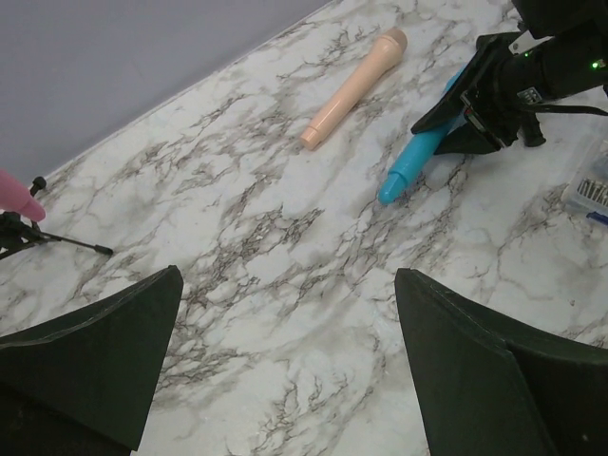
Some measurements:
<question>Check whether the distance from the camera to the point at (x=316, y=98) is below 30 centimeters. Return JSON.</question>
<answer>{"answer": false}</answer>
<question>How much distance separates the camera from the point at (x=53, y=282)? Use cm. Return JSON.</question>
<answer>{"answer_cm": 49.9}</answer>
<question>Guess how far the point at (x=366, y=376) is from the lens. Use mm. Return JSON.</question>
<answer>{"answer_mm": 400}</answer>
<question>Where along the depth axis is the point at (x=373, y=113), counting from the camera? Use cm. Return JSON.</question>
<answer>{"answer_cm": 54.9}</answer>
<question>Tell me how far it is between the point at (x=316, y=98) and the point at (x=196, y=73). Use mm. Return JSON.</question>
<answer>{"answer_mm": 216}</answer>
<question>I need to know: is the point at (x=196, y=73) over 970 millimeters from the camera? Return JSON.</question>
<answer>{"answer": false}</answer>
